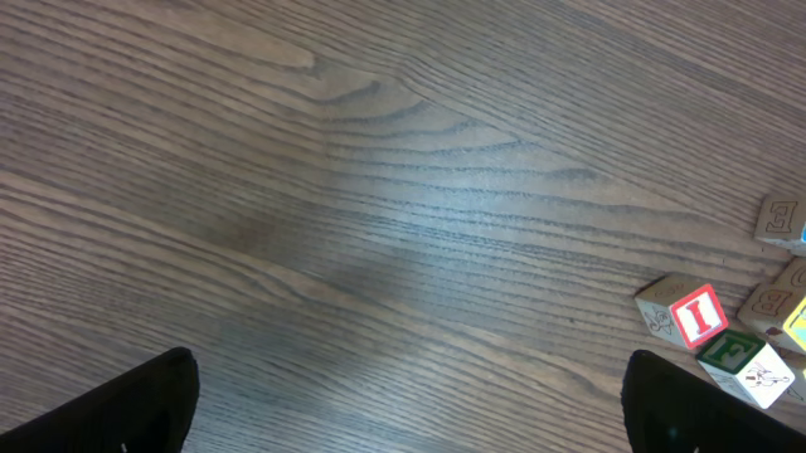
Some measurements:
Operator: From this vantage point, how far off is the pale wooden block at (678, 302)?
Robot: 23.5 centimeters
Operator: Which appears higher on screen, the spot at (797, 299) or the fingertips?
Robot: the spot at (797, 299)
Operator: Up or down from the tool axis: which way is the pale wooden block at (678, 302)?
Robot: down
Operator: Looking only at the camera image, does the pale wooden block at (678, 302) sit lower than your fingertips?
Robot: no
